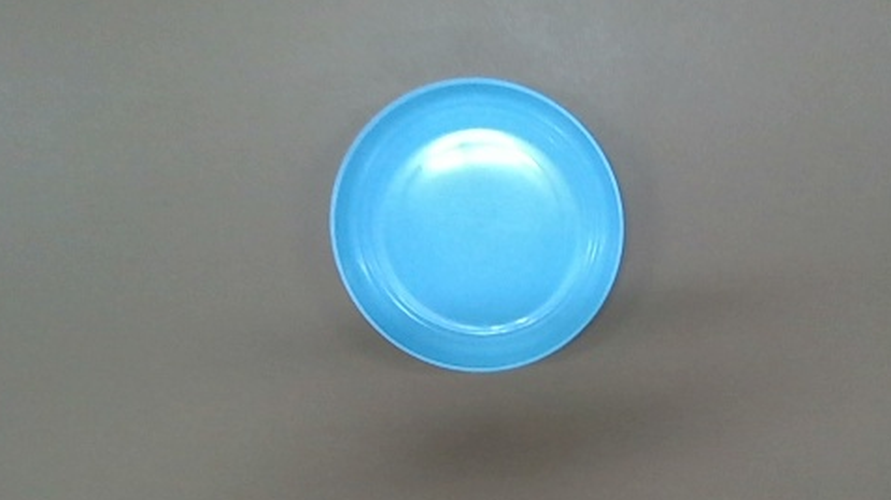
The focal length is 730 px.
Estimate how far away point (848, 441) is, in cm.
56.0
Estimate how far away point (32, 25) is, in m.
0.470
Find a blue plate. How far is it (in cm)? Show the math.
Pixel: (479, 224)
Endpoints: (329, 225), (624, 225)
Span in the image = 624 - 329 = 295 px
Physical span: about 20.0 cm
Depth = focal length * physical span / span in the image = 730 * 20.0 / 295 = 49.5 cm
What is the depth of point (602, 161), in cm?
47.9
